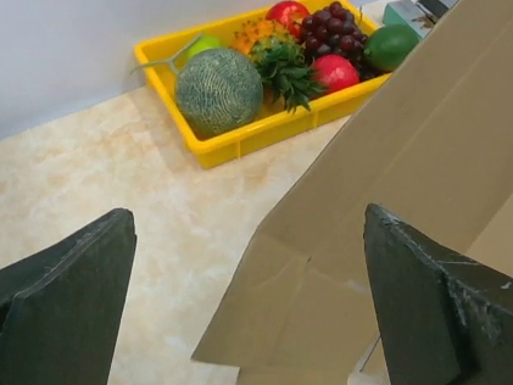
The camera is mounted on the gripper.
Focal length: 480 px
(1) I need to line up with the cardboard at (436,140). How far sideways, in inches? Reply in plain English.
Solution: The horizontal offset in the image from the tool tip to the cardboard at (436,140) is 4.2 inches to the right.
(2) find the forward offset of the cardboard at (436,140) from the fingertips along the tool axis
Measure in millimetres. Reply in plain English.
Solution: The approach-axis offset between the TCP and the cardboard at (436,140) is 97 millimetres.
